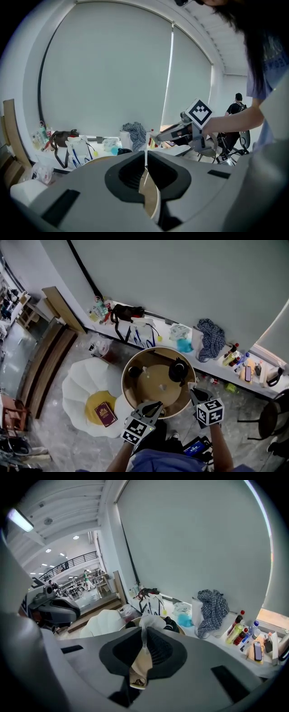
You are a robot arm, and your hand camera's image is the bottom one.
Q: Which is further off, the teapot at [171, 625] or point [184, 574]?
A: Point [184, 574], by depth.
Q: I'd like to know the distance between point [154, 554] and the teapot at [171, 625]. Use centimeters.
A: Best guess: 76.4 cm.
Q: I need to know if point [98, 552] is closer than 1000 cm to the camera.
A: yes
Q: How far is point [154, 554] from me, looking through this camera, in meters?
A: 0.753 m.
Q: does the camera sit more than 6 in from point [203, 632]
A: yes
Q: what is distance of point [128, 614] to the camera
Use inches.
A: Around 44.5 in.
